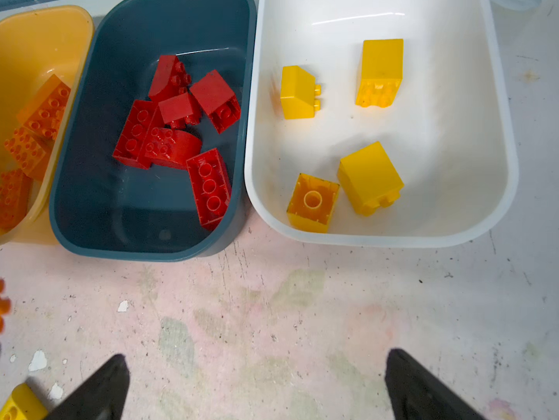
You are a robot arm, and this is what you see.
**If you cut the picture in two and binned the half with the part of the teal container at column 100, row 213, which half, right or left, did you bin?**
left

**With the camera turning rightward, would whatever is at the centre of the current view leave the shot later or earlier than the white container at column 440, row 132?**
earlier

